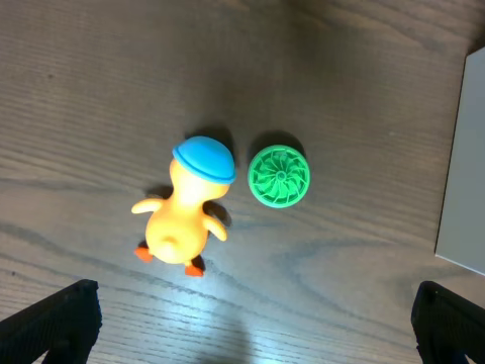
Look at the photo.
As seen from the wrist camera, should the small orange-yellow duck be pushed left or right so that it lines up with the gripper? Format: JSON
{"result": "right"}
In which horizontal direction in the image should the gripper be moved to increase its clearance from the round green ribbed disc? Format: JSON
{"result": "left"}
